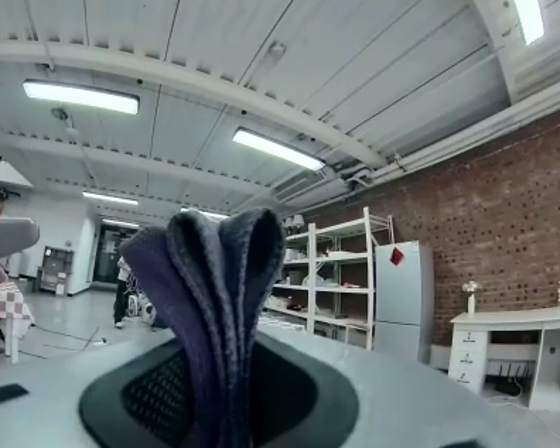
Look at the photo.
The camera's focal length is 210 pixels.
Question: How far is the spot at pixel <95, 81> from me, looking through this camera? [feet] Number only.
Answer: 4.5

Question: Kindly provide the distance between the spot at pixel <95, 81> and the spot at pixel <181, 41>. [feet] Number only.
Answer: 3.6

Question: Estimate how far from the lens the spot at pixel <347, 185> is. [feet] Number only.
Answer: 11.6

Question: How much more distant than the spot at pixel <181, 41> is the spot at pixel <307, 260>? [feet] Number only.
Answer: 7.2

